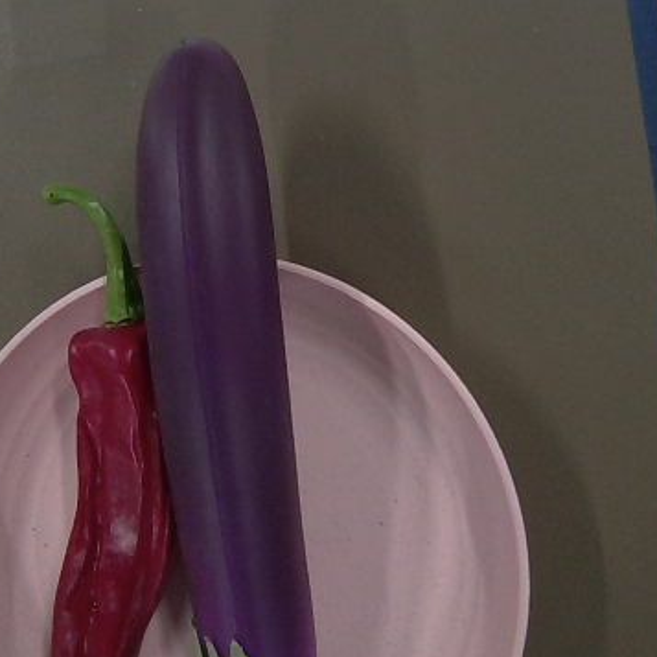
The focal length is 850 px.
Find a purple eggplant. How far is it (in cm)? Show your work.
Position in the image: (203, 195)
Opposite edges: (152, 367), (284, 354)
Apparent size = sqrt((284 - 152)^2 + (367 - 354)^2) = 133 px
True size: about 3.9 cm
Distance from the camera = focal length * true size / apparent size = 850 * 3.9 / 133 = 24.9 cm
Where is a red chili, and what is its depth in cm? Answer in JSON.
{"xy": [122, 534], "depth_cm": 26.9}
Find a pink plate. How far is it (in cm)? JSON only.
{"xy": [411, 508], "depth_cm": 29.0}
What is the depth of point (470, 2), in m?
0.306
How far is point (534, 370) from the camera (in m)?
0.293
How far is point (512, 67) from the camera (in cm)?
30.2
